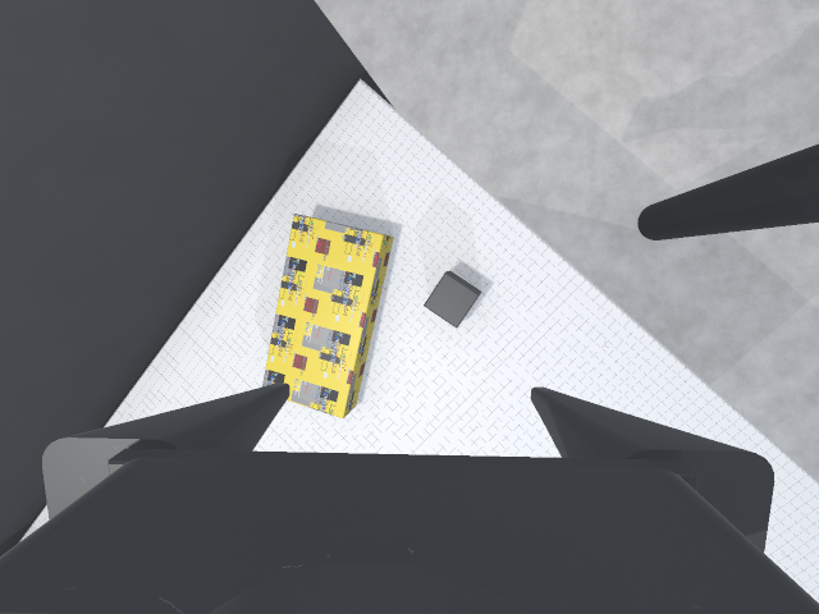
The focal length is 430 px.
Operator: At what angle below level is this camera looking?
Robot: 76°
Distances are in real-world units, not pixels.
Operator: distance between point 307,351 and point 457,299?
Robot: 15.3 cm
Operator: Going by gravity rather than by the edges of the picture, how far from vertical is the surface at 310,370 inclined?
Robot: 90°
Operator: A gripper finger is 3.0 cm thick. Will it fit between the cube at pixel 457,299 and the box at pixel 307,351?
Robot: yes
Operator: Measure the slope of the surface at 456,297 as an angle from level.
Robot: 0°
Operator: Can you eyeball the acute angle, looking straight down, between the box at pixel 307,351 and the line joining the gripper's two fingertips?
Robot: 77°
